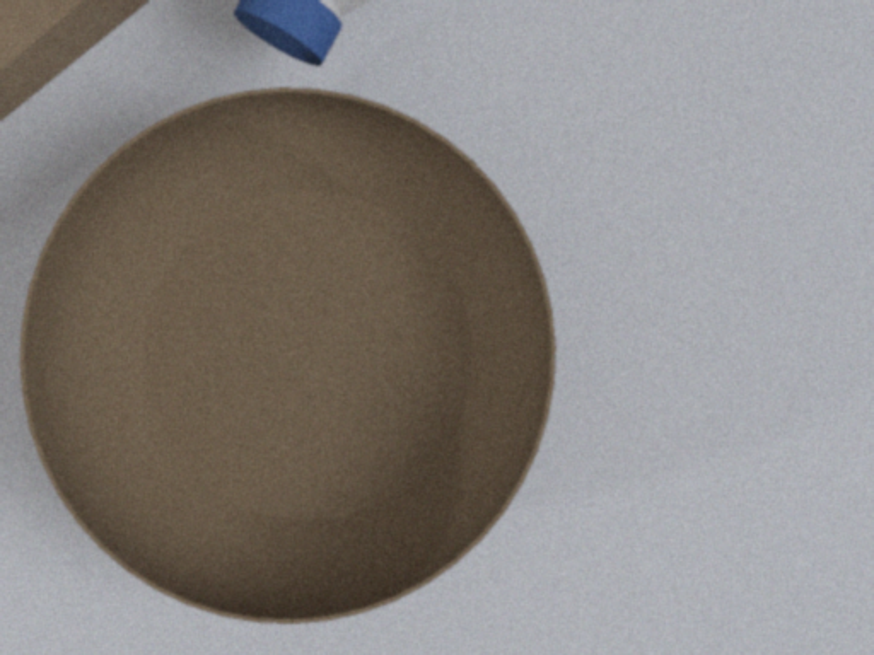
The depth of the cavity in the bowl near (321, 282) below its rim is 40 millimeters.
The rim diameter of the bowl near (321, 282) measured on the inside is 150 millimeters.
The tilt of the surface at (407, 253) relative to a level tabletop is 0 degrees.
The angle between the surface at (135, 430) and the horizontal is 38 degrees.
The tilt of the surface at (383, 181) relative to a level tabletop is 41 degrees.
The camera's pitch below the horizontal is 88 degrees.
